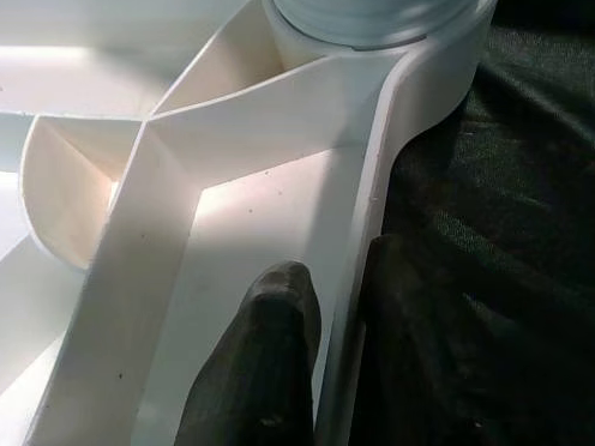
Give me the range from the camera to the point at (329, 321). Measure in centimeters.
11.1 cm

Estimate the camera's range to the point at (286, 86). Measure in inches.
4.7 in

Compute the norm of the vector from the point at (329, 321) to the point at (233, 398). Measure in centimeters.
5.2 cm

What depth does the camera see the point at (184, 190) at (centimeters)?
14.3 cm

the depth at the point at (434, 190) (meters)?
0.130 m

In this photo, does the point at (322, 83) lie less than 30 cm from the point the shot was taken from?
Yes

